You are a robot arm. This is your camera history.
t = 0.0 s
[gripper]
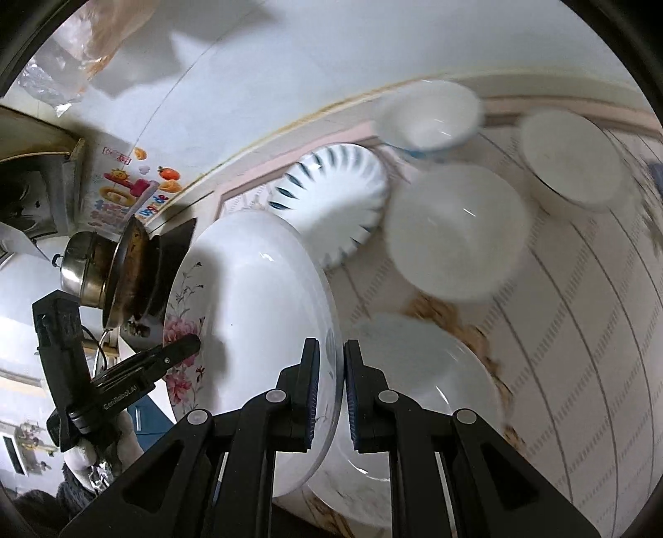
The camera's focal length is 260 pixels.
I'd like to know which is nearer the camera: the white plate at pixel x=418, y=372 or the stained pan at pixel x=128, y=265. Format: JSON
{"value": "white plate"}

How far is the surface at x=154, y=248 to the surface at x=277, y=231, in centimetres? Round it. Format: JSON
{"value_cm": 53}

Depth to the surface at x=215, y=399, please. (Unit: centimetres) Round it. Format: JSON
{"value_cm": 19}

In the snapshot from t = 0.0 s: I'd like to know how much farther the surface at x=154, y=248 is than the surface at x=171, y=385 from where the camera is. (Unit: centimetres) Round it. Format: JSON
{"value_cm": 33}

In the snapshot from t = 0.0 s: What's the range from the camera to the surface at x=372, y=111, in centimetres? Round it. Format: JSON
{"value_cm": 28}

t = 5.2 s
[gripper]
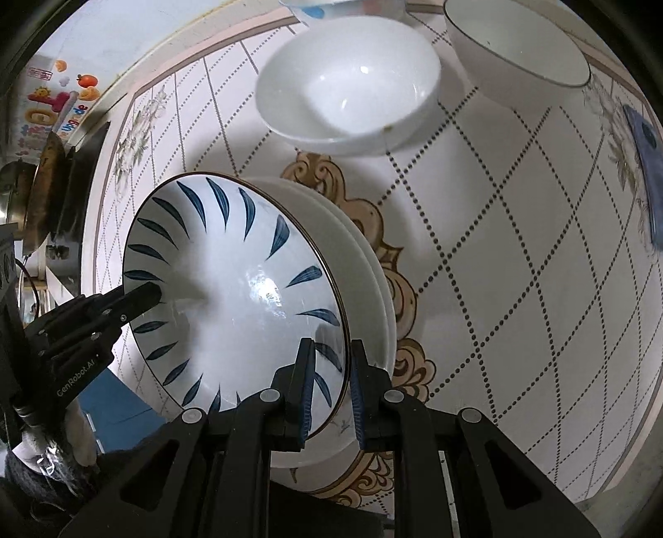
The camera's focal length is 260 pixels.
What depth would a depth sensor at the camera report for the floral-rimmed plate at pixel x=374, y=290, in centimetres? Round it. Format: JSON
{"value_cm": 13}

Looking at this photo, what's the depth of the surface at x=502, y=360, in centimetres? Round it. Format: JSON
{"value_cm": 14}

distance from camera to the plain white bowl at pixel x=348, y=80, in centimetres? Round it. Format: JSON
{"value_cm": 16}

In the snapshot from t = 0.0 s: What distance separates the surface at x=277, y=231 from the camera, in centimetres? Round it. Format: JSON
{"value_cm": 15}

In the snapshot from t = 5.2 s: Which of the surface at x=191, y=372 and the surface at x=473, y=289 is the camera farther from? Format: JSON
{"value": "surface at x=191, y=372"}

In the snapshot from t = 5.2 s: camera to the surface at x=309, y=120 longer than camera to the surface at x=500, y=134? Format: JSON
{"value": true}

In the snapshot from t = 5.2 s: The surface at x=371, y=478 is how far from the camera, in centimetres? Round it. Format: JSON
{"value_cm": 17}

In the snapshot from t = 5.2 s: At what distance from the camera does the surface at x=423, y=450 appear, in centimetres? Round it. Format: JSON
{"value_cm": 5}

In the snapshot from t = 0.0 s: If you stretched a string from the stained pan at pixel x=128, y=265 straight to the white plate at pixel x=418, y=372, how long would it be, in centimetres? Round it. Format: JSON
{"value_cm": 54}

